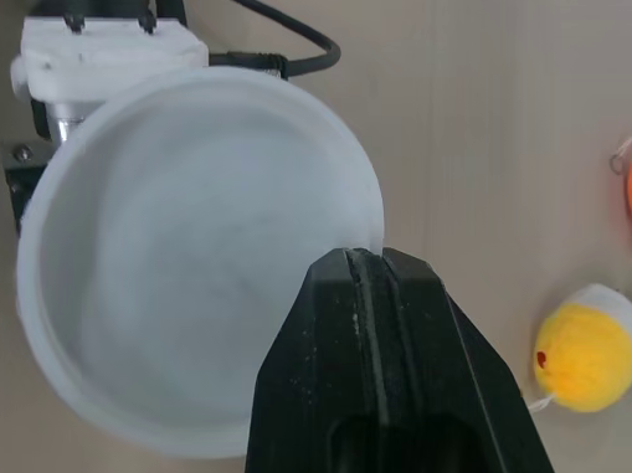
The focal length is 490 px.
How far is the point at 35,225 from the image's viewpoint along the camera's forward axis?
0.08 metres

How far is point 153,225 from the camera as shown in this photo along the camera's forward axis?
0.320 ft

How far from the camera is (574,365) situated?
29.8 centimetres

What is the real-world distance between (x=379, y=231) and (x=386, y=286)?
28 mm

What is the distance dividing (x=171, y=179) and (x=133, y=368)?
0.04 m

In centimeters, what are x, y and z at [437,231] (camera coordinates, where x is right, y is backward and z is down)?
(7.6, -30.5, -0.3)

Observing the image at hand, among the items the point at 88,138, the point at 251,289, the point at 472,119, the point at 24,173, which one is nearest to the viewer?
the point at 88,138

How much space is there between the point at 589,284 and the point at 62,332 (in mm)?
340

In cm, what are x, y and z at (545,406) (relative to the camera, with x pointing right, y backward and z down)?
(14.9, -31.6, 11.0)

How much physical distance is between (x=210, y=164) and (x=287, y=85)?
0.02 metres

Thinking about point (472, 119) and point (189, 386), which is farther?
point (472, 119)

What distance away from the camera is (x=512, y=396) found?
0.06m

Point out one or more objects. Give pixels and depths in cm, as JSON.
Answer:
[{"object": "white lid", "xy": [186, 281], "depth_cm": 10.1}]

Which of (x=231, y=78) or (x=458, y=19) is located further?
(x=458, y=19)

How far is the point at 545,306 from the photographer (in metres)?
0.34

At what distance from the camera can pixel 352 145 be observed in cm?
9.9

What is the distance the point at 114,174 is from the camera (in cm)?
8.9

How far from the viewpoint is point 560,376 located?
0.989 ft
